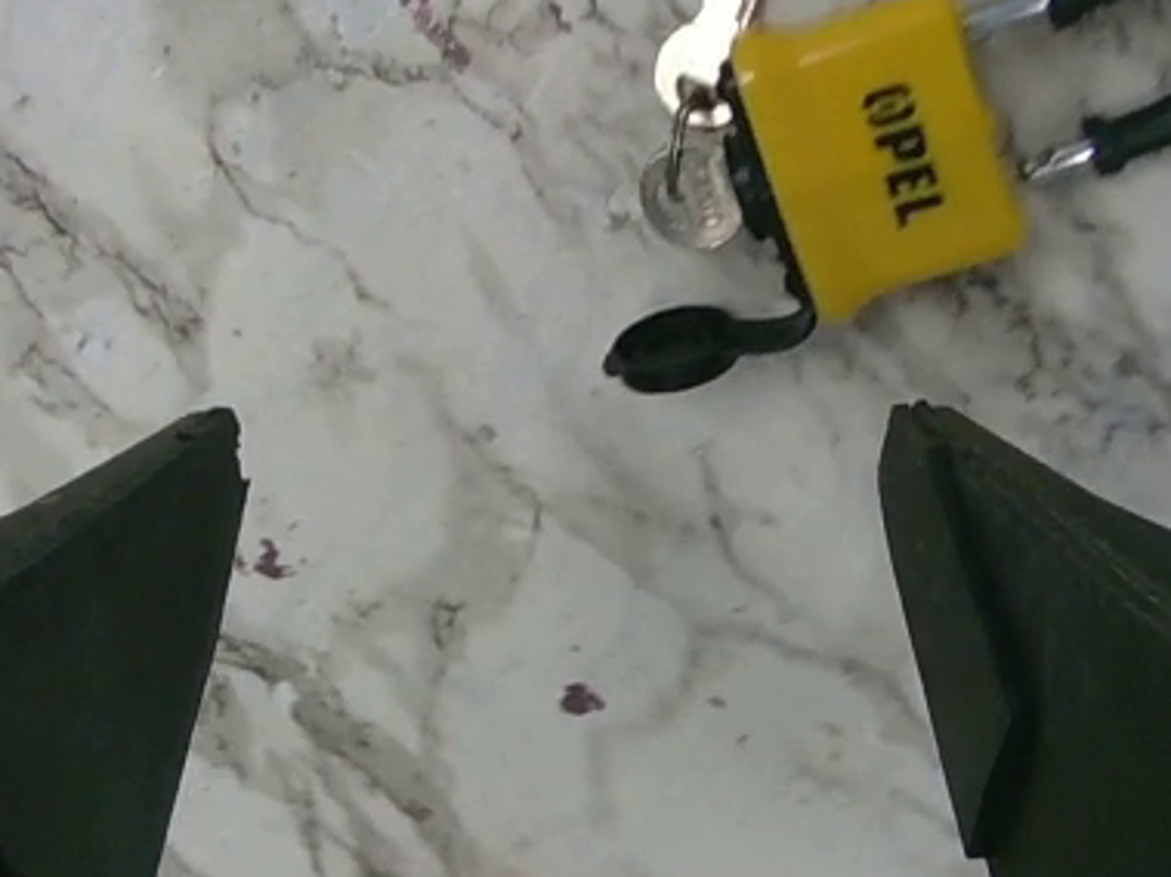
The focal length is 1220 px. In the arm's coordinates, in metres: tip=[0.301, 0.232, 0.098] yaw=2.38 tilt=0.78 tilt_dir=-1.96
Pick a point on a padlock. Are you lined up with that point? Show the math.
Padlock: at (863, 146)
Spot straight below the gripper: (724, 323)
Gap right in the image ≈ 0.027 m
Gap up in the image ≈ 0.033 m
Image right, in the arm's axes = (cos(yaw), sin(yaw)) = (cos(2.38), sin(2.38)) = (-0.724, 0.690)
Image up, in the arm's axes = (-sin(yaw), cos(yaw)) = (-0.690, -0.724)
Move = gap right · image right + gap up · image up = 0.027 · (-0.724, 0.690) + 0.033 · (-0.690, -0.724) = (-0.042, -0.005) m
Goal = tip + move = (0.301, 0.232) + (-0.042, -0.005) = (0.259, 0.227) m
Distance to move = √((-0.042)² + (-0.005)²) = 0.042 m
Lined up (within 0.02 m)? 0.042 ≥ 0.02, so no
